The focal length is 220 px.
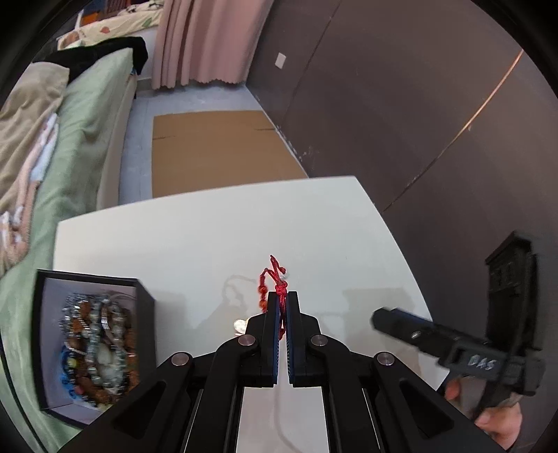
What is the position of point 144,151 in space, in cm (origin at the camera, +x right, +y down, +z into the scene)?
(-62.9, -42.0, 77.7)

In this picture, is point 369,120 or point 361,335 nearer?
point 361,335

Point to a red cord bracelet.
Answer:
[279, 282]

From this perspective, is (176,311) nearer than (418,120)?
Yes

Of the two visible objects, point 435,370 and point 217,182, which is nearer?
point 435,370

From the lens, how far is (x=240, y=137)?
3.267 ft

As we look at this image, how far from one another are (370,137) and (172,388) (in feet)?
2.613

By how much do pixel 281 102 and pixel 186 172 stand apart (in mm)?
679

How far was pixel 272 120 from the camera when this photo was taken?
45.43 inches

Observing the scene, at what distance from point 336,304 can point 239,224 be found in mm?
136

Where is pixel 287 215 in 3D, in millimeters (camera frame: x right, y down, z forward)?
(8, -33, 257)

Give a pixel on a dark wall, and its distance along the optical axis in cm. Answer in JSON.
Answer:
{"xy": [419, 105], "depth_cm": 43.7}

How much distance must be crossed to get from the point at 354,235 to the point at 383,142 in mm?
518

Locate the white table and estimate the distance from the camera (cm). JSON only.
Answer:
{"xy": [209, 237], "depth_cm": 21.3}

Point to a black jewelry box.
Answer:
(94, 345)

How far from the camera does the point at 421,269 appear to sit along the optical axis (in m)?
0.576

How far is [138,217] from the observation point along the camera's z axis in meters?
0.194

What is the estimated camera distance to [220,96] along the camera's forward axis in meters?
1.173

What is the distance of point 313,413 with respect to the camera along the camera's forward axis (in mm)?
155

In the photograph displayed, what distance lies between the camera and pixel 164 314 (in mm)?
163

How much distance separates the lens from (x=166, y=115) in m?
0.938
